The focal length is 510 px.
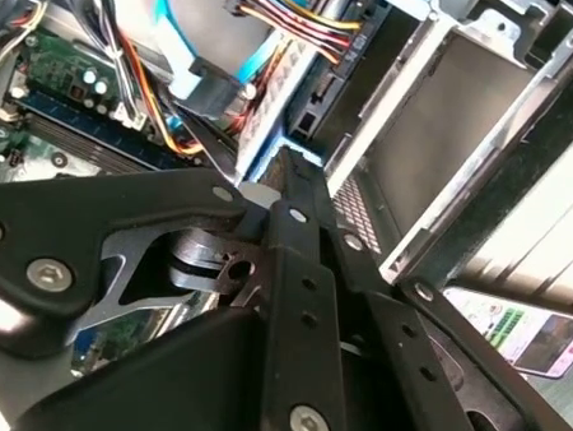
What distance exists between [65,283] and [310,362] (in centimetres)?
3.7

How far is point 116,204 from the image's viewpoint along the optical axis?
0.300ft

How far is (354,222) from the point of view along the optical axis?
28.6 cm

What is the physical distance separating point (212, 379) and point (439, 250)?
0.17 meters

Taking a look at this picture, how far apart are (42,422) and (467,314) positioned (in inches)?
17.25

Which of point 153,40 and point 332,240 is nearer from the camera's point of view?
point 332,240

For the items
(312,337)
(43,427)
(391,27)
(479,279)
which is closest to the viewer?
(43,427)

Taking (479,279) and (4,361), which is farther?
(479,279)

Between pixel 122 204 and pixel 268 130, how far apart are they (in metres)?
0.14

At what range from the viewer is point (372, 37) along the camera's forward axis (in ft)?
0.64

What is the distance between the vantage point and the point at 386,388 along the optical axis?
0.278 feet

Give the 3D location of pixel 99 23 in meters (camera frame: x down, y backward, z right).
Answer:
(-0.102, -0.262, -0.099)

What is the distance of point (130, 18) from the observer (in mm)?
333

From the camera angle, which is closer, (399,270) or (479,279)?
(399,270)

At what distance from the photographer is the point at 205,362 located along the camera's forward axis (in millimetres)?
74

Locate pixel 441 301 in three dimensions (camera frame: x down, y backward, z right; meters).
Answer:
(0.020, -0.122, 0.037)

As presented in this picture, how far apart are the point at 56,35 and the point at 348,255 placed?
0.30 metres

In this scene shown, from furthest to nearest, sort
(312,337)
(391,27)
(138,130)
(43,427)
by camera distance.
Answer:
(138,130) → (391,27) → (312,337) → (43,427)

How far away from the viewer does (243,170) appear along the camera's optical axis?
231 millimetres

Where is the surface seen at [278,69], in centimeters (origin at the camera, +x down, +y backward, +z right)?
(-7.6, -26.4, -0.4)

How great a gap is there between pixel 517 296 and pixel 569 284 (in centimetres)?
4.7

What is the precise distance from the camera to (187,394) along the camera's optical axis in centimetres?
6.8

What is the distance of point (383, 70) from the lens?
0.670 feet
